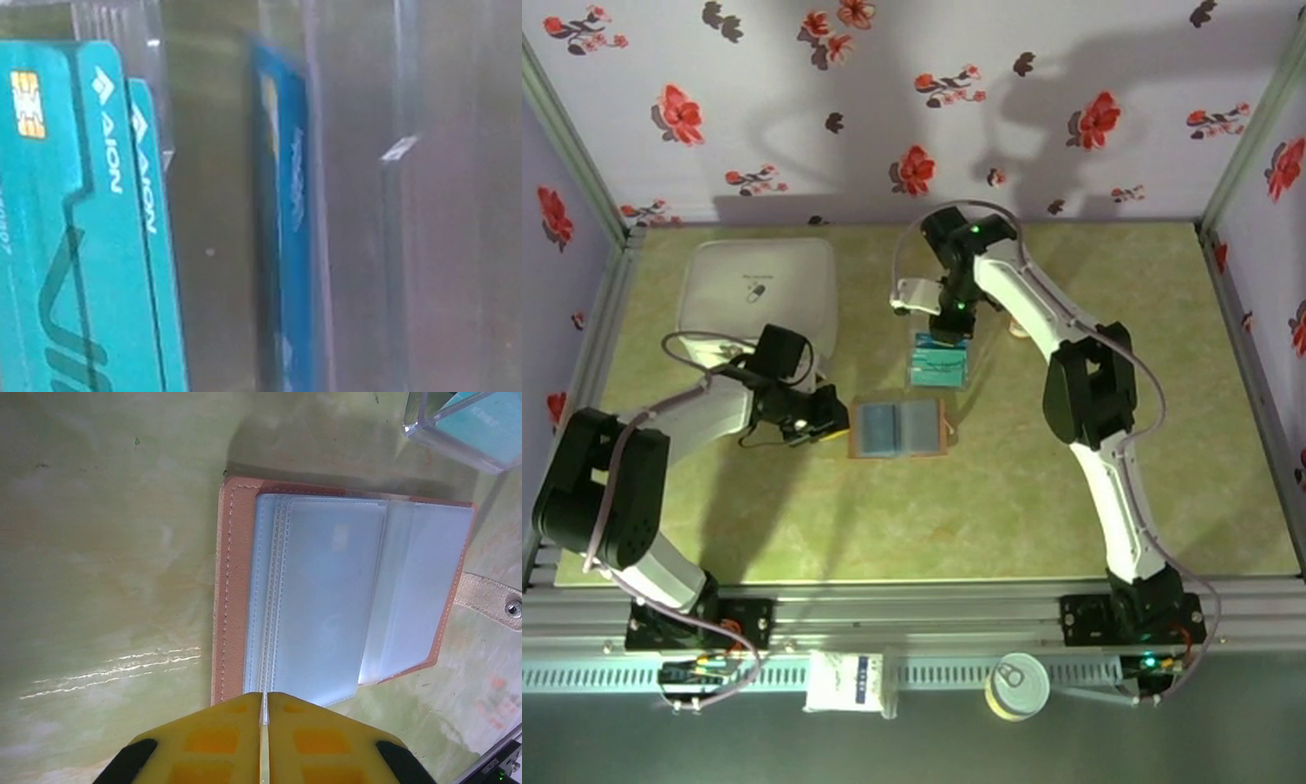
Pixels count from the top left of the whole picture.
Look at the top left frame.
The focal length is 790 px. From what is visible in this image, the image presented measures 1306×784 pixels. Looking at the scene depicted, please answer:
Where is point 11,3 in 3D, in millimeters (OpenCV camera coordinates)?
(-48, -37, 150)

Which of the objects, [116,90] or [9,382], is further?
[9,382]

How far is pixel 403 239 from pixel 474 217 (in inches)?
0.62

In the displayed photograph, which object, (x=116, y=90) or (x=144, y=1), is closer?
(x=116, y=90)

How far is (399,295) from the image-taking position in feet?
0.563

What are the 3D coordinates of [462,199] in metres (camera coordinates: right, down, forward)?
(0.042, 0.001, 0.166)

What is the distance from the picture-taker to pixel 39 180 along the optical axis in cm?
13.2

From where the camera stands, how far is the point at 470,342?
0.176 metres

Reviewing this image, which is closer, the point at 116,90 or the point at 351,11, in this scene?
the point at 116,90

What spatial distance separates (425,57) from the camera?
0.516ft

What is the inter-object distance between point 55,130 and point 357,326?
0.082 meters

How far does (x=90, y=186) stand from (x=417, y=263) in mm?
78

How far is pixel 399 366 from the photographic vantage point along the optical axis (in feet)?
0.579

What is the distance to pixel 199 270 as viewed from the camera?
16.8cm

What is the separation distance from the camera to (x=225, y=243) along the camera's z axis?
16.6cm

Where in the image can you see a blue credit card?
(282, 227)

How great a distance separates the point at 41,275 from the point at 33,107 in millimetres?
31

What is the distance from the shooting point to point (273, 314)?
0.542ft
